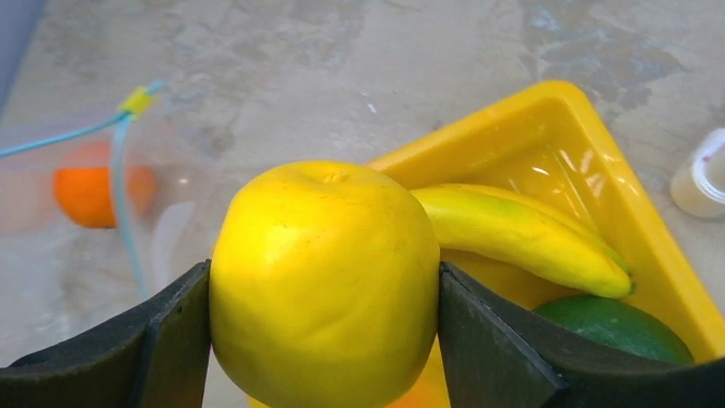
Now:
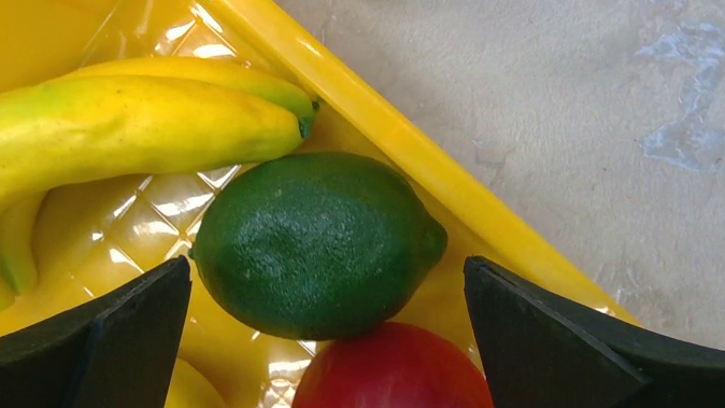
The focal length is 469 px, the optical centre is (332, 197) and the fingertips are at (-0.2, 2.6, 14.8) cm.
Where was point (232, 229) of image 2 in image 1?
[573, 326]
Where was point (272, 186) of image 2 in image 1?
[609, 314]
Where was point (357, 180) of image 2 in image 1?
[665, 336]
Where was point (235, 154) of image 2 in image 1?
[588, 285]
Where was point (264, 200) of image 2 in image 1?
[603, 320]
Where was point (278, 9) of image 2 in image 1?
[651, 205]
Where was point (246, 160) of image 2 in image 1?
[588, 290]
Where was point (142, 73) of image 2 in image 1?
[550, 214]
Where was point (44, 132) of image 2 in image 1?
[498, 225]
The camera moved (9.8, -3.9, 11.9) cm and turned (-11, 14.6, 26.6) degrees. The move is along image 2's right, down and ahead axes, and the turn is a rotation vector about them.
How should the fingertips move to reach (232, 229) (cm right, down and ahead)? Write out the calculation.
Same point in image 1: (573, 326)
Lens distortion: small
Without the rotation = (573, 326) rotated by (11, -14.6, -26.6) degrees = (447, 146)
Parallax in x = 447 − 232 = 215 px
Pixels from centre = 447 − 332 = 115 px
Depth = (focal length × move right − pixels from centre × move ahead) / parallax = (469 × 9.8 − 115 × 11.9) / 215 = (4596.2 − 1368.5) / 215 = 3227.7 / 215 = 15.0 cm
Right of the camera = (x − centre x) × depth / focal length = (232 − 332) × 15.0 / 469 = -3.2 cm
Down from the camera = (y − centre y) × depth / focal length = (229 − 197) × 15.0 / 469 = 1.0 cm
From the fingertips = (right, down, depth) − fingertips = (-3.2, 1.0, 15.0) − (-0.2, 2.6, 14.8) = (-3.0, -1.6, 0.2) cm
Would the fingertips close on that exact spot? maybe
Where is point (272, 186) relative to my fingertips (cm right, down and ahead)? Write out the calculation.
Same point in image 1: (609, 314)
Lens distortion: small
Without the rotation = (609, 314) rotated by (11, -14.6, -26.6) degrees = (469, 122)
Parallax in x = 469 − 272 = 197 px
Pixels from centre = 469 − 332 = 137 px
Depth = (focal length × move right − pixels from centre × move ahead) / parallax = (469 × 9.8 − 137 × 11.9) / 197 = (4596.2 − 1630.3) / 197 = 2965.9 / 197 = 15.1 cm
Right of the camera = (x − centre x) × depth / focal length = (272 − 332) × 15.1 / 469 = -1.9 cm
Down from the camera = (y − centre y) × depth / focal length = (186 − 197) × 15.1 / 469 = -0.4 cm
From the fingertips = (right, down, depth) − fingertips = (-1.9, -0.4, 15.1) − (-0.2, 2.6, 14.8) = (-1.7, -3.0, 0.3) cm
Would the fingertips close on that exact spot? no
